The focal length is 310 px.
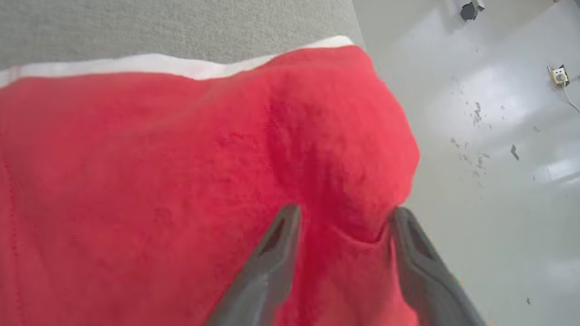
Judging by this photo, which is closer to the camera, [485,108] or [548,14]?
[485,108]

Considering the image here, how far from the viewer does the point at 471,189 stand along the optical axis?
0.866 m

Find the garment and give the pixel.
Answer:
[152, 199]

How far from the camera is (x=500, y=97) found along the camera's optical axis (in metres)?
1.108

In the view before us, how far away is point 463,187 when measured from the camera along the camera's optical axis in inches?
33.38

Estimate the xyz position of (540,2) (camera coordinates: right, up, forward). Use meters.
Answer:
(1.462, 0.954, 1.655)

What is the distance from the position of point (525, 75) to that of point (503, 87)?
23.4 cm

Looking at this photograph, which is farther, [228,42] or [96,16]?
[228,42]

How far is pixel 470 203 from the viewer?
83.8cm

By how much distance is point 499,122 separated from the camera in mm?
1051

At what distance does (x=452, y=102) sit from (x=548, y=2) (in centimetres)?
148.9

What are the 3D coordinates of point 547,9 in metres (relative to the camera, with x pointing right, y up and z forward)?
(1.516, 0.923, 1.662)

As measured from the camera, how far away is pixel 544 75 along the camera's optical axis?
1345 millimetres

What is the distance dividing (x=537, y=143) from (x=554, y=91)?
1.474ft

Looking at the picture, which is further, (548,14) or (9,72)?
(548,14)

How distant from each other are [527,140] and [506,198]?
341 mm

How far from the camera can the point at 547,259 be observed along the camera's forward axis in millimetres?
908

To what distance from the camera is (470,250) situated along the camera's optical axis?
772 millimetres
